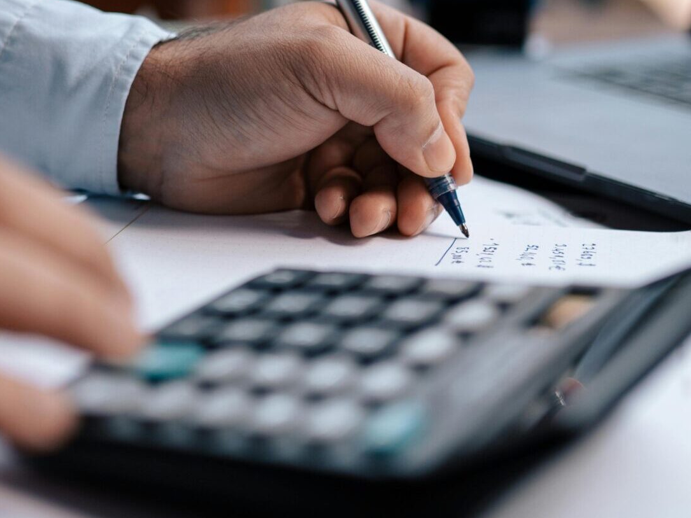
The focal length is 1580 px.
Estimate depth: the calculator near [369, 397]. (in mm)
359 mm.

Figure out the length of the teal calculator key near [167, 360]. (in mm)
18 mm.

